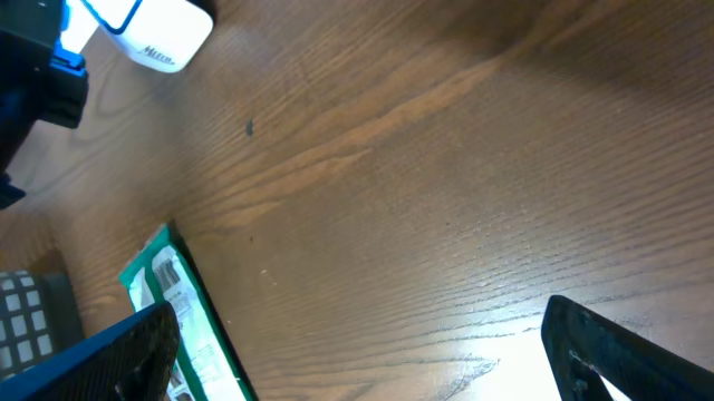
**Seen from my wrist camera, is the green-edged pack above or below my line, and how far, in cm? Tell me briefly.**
Roughly 27.7 cm down.

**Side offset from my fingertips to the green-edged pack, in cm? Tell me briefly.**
16.4 cm left, roughly.

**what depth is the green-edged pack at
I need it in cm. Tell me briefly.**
39.9 cm.

